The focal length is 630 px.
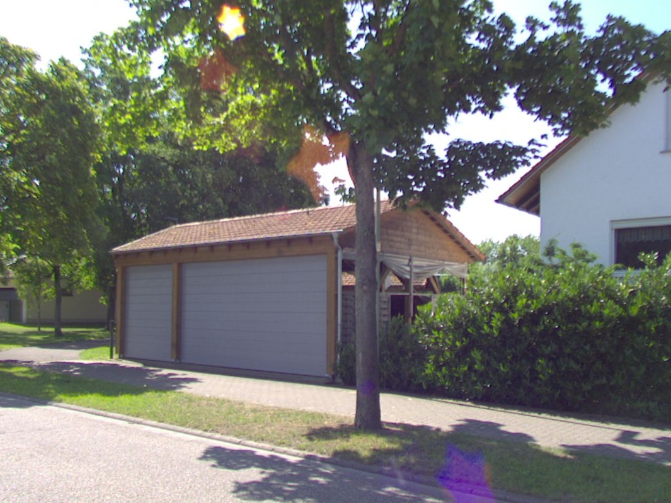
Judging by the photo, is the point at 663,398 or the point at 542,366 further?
the point at 542,366

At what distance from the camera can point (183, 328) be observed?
54.3 ft

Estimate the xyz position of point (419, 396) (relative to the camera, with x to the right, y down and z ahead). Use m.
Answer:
(1.52, 2.56, 11.35)

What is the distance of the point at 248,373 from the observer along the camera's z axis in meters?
14.8

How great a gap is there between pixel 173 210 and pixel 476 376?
26.0 m

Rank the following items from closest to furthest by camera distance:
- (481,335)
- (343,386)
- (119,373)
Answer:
1. (481,335)
2. (343,386)
3. (119,373)

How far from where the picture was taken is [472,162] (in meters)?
7.79

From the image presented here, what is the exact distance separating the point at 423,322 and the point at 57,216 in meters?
10.7

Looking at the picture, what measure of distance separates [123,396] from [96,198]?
8245 millimetres

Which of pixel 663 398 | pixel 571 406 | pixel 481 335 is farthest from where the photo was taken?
pixel 481 335

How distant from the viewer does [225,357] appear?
1544 cm

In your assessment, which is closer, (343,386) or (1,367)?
(343,386)

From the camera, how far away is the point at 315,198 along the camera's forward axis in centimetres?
4607

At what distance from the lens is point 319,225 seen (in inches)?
564

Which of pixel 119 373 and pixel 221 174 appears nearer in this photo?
pixel 119 373

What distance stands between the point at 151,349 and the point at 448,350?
31.8 feet

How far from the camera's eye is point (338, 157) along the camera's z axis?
25.4ft

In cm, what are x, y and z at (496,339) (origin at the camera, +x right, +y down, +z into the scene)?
(264, 141, 1032)

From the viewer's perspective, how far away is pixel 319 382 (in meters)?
13.0

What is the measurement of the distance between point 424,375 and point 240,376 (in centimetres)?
503

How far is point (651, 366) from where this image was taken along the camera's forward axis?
8825 millimetres

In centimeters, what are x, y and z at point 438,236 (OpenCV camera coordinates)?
(271, -38, 1666)

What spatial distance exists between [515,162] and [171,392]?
7644mm
